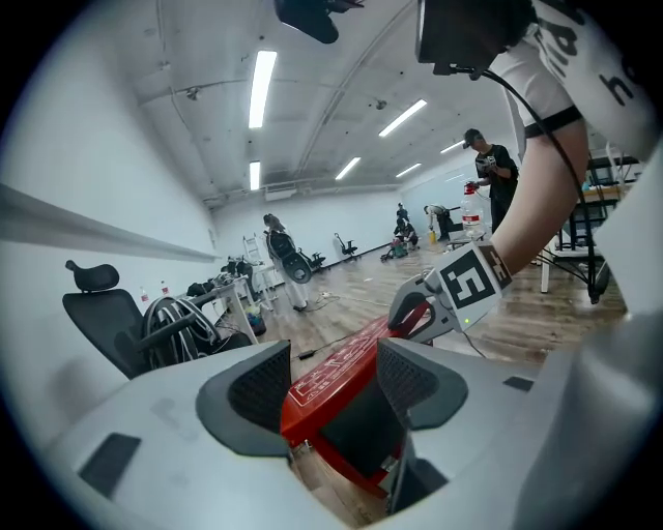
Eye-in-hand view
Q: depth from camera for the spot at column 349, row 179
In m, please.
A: Roughly 5.570 meters.
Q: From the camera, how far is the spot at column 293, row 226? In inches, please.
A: Maybe 199.8 inches.
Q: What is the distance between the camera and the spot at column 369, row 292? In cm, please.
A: Roughly 222.6 centimeters from the viewpoint.
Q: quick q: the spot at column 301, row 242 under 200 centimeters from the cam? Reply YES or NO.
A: NO
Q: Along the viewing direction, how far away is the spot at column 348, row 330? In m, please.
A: Estimated at 1.421 meters.
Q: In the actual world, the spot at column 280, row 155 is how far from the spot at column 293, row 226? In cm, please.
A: roughly 224.4 centimeters
